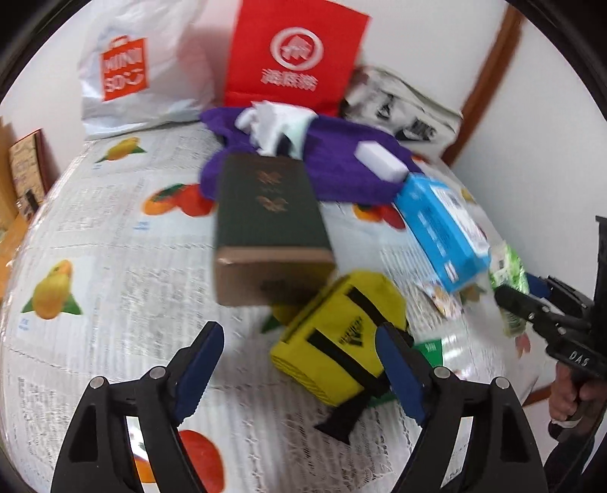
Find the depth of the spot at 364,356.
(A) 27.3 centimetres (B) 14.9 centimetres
B
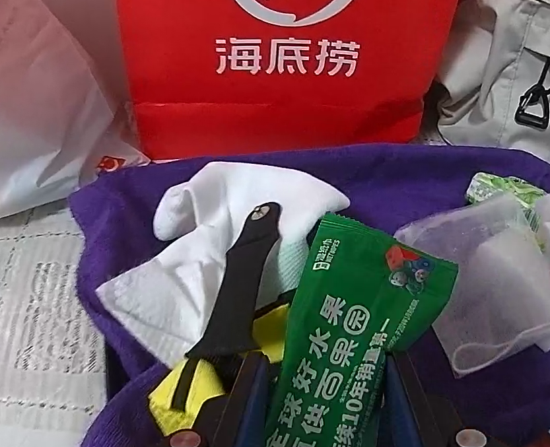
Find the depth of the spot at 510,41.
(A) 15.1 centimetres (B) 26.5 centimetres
B
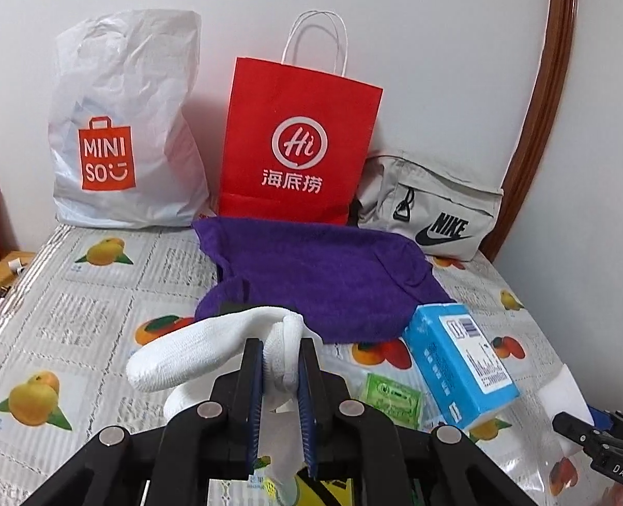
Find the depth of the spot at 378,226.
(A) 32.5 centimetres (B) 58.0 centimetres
B
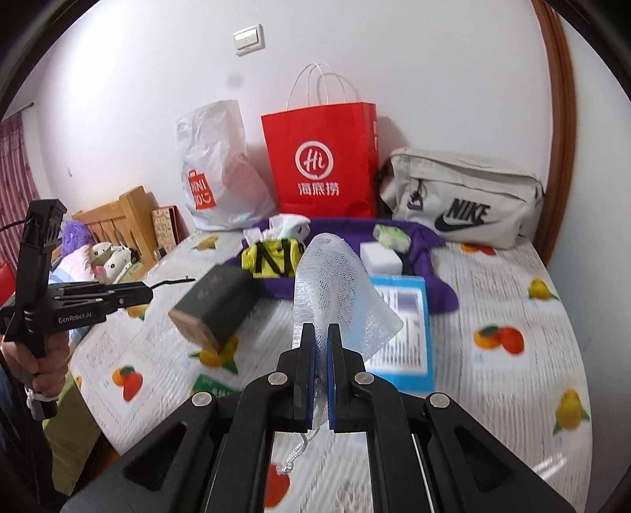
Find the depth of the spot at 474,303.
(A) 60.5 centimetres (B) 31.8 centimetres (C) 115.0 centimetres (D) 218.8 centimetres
B
